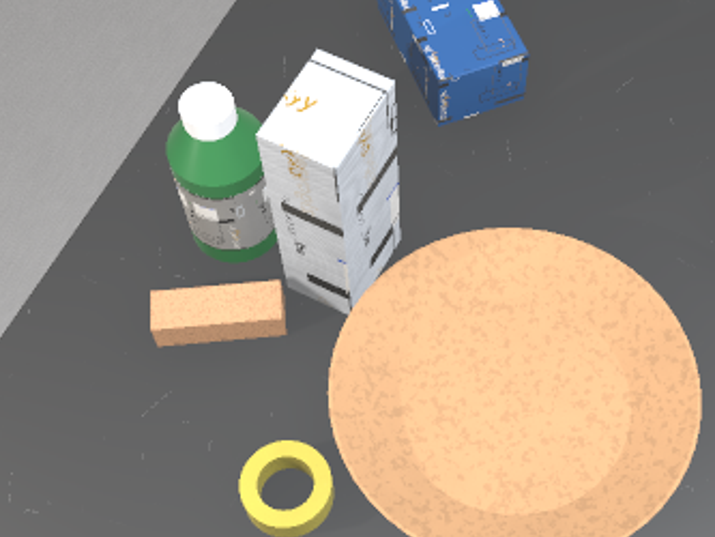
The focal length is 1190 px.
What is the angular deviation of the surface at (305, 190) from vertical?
0°
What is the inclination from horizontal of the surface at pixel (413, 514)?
32°
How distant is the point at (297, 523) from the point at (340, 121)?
0.218 meters
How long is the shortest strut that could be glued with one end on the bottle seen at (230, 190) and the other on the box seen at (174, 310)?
0.028 meters
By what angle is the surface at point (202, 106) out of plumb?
90°
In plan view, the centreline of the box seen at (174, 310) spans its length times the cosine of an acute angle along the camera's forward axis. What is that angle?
90°
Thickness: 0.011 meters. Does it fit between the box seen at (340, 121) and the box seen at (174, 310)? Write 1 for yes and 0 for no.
0
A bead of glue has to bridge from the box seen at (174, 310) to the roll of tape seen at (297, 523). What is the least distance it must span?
0.076 meters
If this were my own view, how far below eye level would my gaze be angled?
60°
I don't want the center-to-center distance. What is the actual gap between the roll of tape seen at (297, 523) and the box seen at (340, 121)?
0.093 meters
